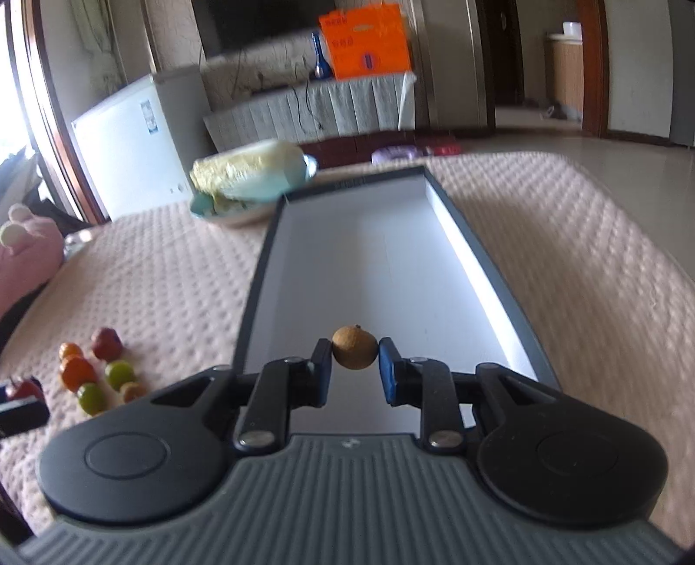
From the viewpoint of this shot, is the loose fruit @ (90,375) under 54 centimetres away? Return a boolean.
True
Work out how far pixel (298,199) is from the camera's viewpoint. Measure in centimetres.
37
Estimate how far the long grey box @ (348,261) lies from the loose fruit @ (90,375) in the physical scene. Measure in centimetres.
28
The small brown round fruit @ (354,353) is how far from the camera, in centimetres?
12
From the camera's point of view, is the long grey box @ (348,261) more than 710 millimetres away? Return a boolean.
False
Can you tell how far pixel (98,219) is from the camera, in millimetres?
1853
